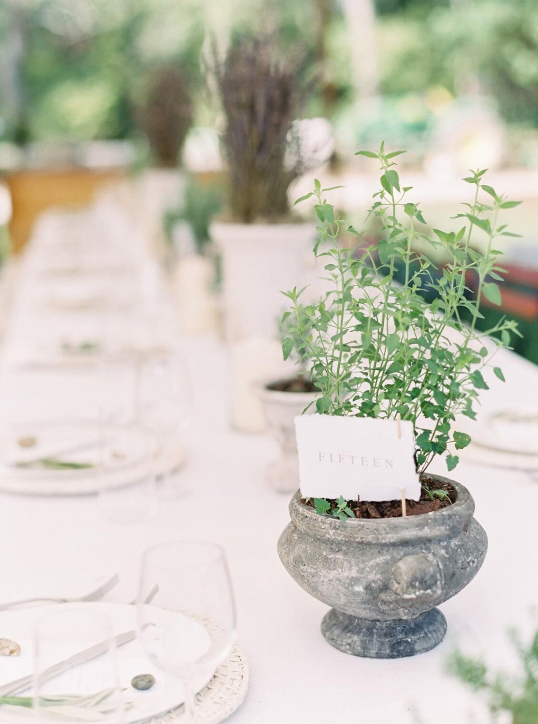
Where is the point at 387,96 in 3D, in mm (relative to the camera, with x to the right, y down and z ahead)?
(3021, -6758, 23799)

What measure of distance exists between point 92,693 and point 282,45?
1806 millimetres

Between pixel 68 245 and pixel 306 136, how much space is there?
269cm

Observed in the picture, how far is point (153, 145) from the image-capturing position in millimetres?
4806

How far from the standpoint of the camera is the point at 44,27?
73.6 feet

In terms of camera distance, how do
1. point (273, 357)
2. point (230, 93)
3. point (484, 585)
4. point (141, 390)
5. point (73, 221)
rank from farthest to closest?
point (73, 221) > point (230, 93) > point (273, 357) > point (141, 390) > point (484, 585)

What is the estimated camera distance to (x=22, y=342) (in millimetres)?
2285

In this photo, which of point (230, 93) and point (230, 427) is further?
point (230, 93)

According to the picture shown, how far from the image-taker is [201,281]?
2598 millimetres

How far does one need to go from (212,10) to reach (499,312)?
1957cm

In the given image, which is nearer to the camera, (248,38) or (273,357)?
(273,357)

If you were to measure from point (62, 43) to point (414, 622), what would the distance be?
2318 centimetres

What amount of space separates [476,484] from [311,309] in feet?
1.84

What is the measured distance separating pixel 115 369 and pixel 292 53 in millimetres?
788

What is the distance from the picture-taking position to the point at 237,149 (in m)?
1.99

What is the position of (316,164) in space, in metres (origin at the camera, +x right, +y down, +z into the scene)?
(0.10, -0.43, 2.02)

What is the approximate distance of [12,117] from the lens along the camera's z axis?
55.4ft

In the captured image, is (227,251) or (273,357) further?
(227,251)

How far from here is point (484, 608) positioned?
3.05 ft

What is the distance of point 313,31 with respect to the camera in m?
5.66

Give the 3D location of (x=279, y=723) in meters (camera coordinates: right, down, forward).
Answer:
(0.01, 0.29, 0.74)

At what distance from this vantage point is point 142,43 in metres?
22.0

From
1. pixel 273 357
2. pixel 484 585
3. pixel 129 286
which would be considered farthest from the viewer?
pixel 129 286
